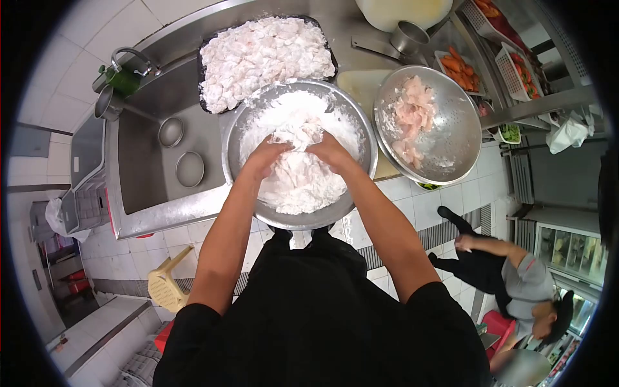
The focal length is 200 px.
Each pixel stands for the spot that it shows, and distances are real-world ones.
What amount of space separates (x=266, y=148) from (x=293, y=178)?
102 millimetres

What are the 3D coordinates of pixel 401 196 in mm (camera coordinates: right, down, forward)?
(725, -25, 1475)

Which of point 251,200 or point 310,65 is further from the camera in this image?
point 310,65

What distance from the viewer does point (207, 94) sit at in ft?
1.609

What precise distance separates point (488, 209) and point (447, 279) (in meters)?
0.897

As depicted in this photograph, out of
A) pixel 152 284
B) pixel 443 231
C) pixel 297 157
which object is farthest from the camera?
pixel 443 231

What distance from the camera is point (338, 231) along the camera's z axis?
1.472 m

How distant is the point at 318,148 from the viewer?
433 millimetres

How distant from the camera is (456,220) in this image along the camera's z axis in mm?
1237

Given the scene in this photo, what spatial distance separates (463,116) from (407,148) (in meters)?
0.228

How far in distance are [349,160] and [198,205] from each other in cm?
45.9

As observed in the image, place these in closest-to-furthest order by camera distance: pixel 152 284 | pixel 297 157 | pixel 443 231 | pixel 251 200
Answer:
pixel 251 200 < pixel 297 157 < pixel 152 284 < pixel 443 231

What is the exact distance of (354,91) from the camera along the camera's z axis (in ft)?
1.752

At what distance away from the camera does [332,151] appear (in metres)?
0.422

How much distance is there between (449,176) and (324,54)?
1.683 ft

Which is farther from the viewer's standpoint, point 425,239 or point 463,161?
point 425,239

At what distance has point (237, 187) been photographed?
386 mm

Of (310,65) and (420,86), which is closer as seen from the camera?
(420,86)

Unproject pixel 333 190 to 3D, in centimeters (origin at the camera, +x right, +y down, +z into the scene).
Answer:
(6.2, -2.5, 52.9)

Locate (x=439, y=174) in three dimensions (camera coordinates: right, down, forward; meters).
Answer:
(0.349, -0.070, 0.455)

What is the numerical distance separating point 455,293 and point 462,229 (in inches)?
43.57

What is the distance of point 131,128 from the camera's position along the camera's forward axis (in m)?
0.617

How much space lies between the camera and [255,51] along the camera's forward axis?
17.15 inches
